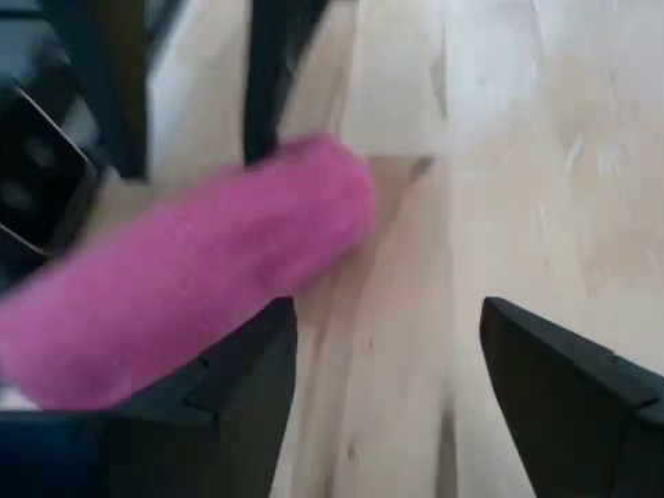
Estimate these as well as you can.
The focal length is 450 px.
Which is farther from the spot the photo was taken from, the bandage at (180, 282) or pixel (616, 267)?
Answer: Pixel (616, 267).
does pixel (46, 323) sit further than 2.9 in away from the lens
Answer: Yes.
nearer the camera? pixel (368, 479) or pixel (21, 174)
Answer: Pixel (368, 479).
closer to camera: pixel (447, 126) or pixel (190, 29)?
Answer: Pixel (447, 126).
Find the real distance, not the image one, between the bandage at (180, 282) and pixel (46, 323). Use inches.
Answer: 1.2 in.
Pixel (566, 114) is how far from the camera? Use inches.
Answer: 7.1 in.
If you stretched a string from pixel (368, 479) straight to pixel (566, 114), how long would it be? Use inches.
Answer: 6.2 in.
